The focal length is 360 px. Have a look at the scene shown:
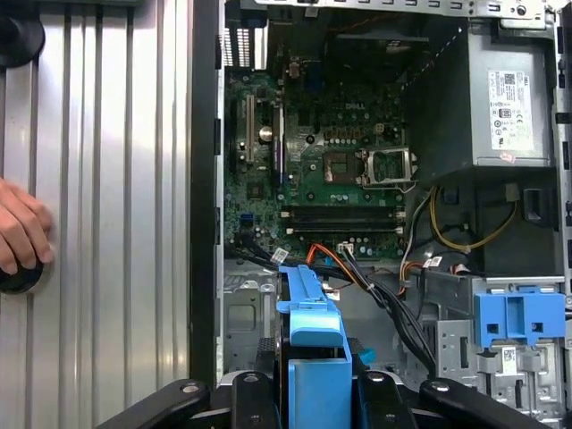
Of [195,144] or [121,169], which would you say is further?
[121,169]

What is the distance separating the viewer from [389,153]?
0.46 meters

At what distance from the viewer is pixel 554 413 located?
319 mm

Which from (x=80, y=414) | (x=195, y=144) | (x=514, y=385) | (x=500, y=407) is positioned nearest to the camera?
(x=500, y=407)

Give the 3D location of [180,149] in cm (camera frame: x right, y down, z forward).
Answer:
(-13.6, -9.1, 47.0)

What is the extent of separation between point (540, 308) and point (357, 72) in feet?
0.98

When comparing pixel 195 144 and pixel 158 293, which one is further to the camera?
pixel 158 293

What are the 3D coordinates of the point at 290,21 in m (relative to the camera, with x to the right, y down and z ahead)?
(0.007, -0.189, 0.339)

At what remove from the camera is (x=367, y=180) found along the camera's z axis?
1.516 ft

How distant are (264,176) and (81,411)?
1.229ft

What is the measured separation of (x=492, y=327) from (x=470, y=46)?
0.868ft

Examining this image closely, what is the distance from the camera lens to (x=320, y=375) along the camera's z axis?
11.3 cm

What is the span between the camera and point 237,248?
0.41 m

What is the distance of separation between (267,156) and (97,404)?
380mm

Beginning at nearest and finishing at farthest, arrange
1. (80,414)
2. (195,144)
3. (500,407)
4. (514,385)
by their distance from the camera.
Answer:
(500,407), (195,144), (514,385), (80,414)

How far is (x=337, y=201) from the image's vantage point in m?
0.46

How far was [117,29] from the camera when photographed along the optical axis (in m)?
0.47

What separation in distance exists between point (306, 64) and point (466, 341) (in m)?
0.35

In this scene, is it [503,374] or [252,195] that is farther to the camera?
[252,195]

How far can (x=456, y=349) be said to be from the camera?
1.036ft

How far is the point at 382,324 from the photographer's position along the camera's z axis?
17.81 inches

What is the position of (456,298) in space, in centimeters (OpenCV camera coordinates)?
(16.9, 7.8, 34.5)

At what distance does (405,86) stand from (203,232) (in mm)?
348
